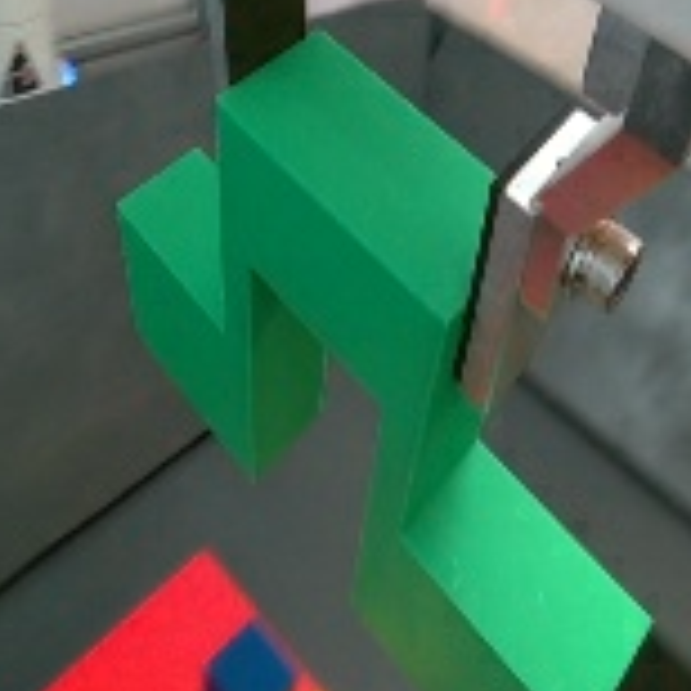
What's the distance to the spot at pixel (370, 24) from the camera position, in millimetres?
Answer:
691
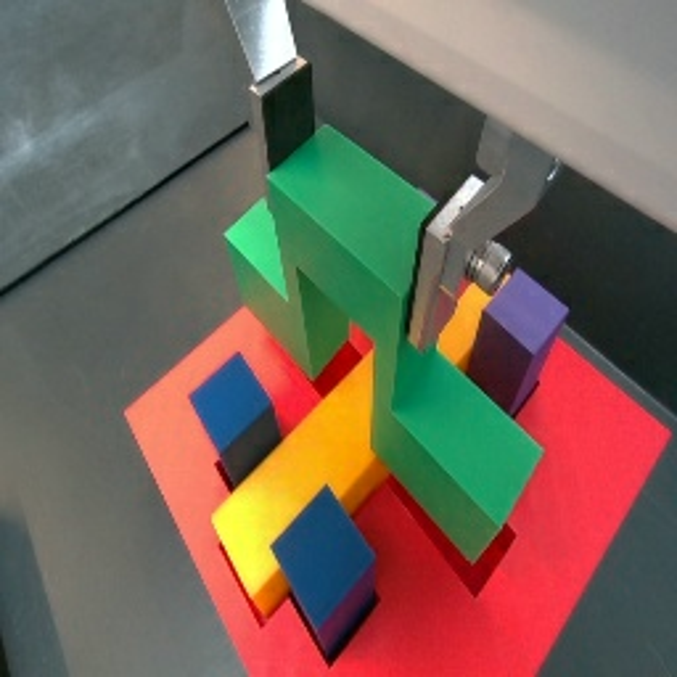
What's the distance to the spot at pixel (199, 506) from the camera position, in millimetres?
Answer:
230
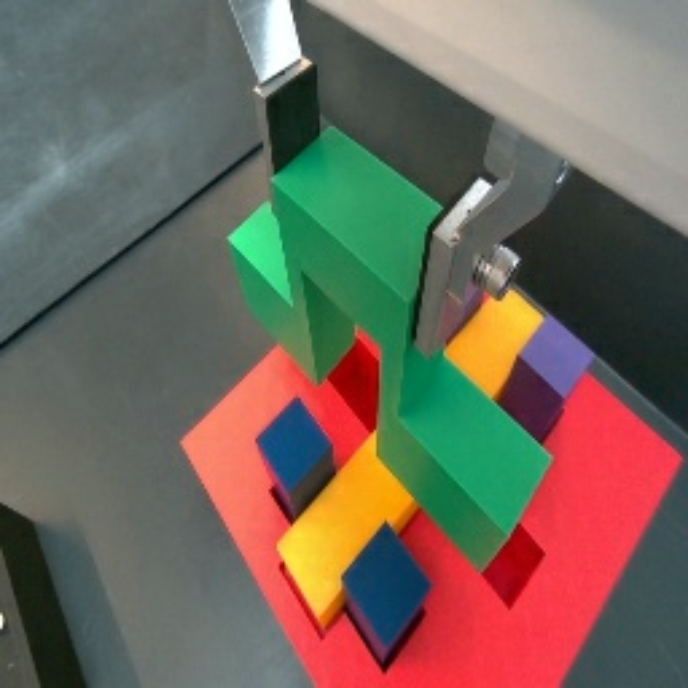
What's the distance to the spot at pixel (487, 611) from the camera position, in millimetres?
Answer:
230
